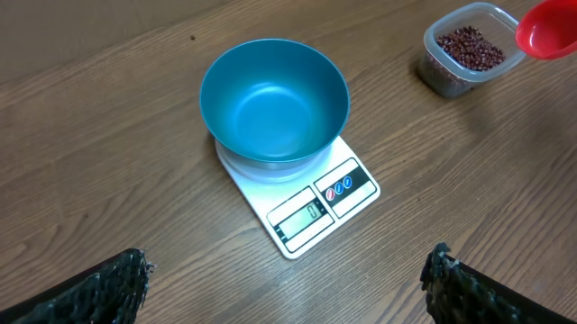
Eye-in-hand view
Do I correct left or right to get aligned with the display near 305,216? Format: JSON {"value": "right"}
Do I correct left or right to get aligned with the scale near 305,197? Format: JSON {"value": "right"}
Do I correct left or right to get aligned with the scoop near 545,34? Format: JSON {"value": "right"}
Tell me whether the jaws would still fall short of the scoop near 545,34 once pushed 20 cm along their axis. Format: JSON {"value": true}
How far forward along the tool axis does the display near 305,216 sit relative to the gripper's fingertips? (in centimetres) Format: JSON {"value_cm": 22.0}
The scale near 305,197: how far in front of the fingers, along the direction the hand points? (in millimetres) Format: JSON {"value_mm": 236}
